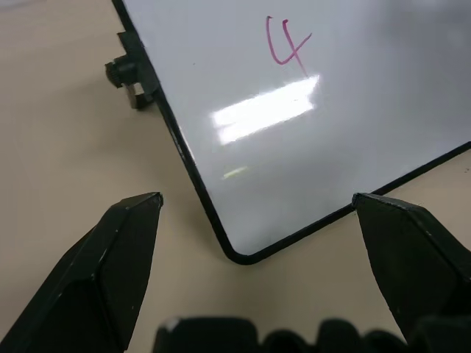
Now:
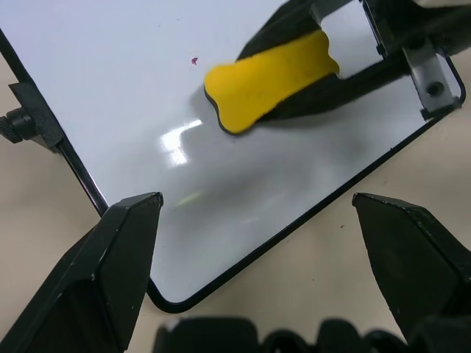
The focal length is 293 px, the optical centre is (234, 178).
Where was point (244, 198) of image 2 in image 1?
[319, 167]
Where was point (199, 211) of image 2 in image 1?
[274, 173]
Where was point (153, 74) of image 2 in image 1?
[244, 34]
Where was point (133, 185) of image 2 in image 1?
[217, 140]
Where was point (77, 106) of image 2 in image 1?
[173, 58]
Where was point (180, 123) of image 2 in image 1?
[266, 85]
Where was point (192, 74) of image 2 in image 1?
[281, 37]
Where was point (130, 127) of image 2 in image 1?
[219, 84]
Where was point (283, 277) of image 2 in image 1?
[348, 249]
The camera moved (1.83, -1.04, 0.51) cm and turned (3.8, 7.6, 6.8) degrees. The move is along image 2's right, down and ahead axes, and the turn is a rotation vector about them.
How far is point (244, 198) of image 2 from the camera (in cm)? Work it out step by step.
Same point in image 1: (319, 167)
Lens distortion: small
With the camera's turn undone = (319, 167) rotated by (-3.8, -7.6, -6.8) degrees = (277, 179)
Disparity in x = 277 - 244 = 33 px
Pixels from centre = 277 - 234 = 43 px
Depth = (focal length * move right - pixels from centre * move ahead) / disparity = (293 * 1.83 - 43 * 0.51) / 33 = (536.19 - 21.93) / 33 = 514.26 / 33 = 15.6 cm
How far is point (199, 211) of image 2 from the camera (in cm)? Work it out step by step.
Same point in image 1: (274, 173)
Lens distortion: small
With the camera's turn undone = (274, 173) rotated by (-3.8, -7.6, -6.8) degrees = (235, 190)
Disparity in x = 235 - 199 = 36 px
Pixels from centre = 235 - 234 = 1 px
Depth = (focal length * move right - pixels from centre * move ahead) / disparity = (293 * 1.83 - 1 * 0.51) / 36 = (536.19 - 0.51) / 36 = 535.68 / 36 = 14.9 cm
